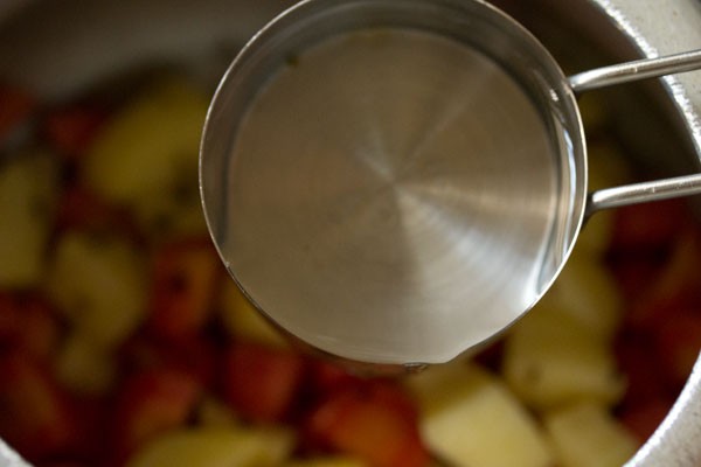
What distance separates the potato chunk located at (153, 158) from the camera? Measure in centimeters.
33.8 cm
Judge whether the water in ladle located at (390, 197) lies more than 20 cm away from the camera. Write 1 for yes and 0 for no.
1
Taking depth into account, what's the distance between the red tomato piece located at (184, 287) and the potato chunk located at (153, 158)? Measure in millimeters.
34 mm
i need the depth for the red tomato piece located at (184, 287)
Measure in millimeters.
327 mm
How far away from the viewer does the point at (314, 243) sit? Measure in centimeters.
29.6 cm
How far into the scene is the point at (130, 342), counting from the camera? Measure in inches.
13.1 in
